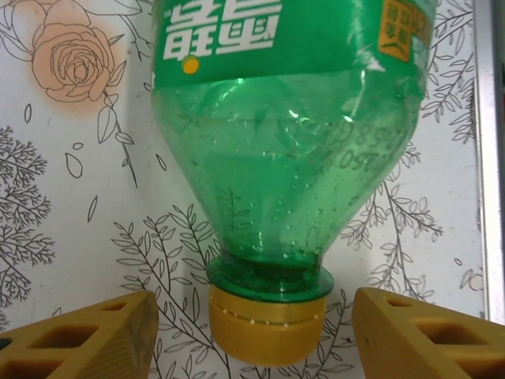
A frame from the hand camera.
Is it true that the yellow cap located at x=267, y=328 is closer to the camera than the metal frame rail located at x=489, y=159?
Yes
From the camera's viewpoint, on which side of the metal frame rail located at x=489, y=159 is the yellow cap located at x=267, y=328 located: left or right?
Left
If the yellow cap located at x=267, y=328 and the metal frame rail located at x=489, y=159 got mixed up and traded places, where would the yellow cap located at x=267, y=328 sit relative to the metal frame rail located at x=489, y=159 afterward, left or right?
Right
